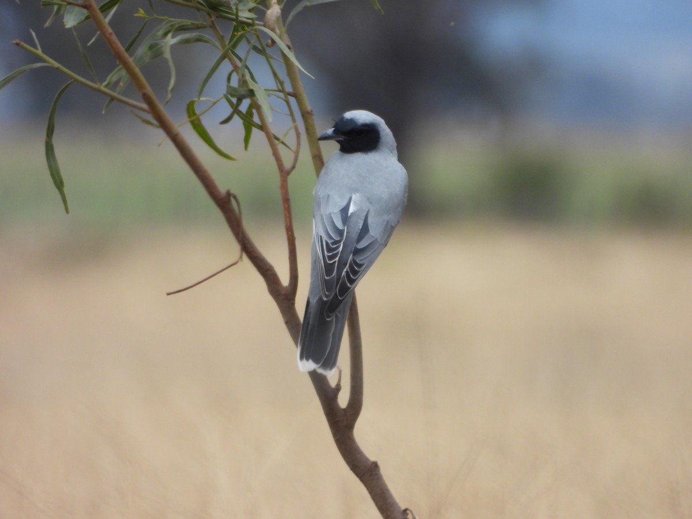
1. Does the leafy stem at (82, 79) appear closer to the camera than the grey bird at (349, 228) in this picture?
Yes.
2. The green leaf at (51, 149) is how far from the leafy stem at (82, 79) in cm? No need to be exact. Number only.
13
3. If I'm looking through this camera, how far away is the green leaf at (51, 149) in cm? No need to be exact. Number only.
113
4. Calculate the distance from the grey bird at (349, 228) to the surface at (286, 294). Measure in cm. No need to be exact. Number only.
14
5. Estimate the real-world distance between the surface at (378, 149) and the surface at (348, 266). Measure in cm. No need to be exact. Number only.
20
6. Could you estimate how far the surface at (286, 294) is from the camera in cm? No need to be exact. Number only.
109
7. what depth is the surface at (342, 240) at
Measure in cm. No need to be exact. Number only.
118
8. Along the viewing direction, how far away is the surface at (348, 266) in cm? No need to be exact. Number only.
115
